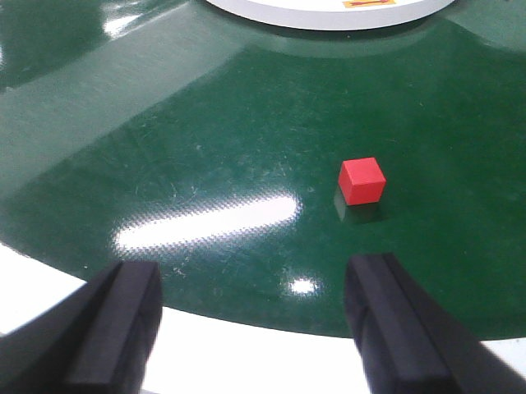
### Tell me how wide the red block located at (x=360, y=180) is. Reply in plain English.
I'd put it at 5.0 centimeters.

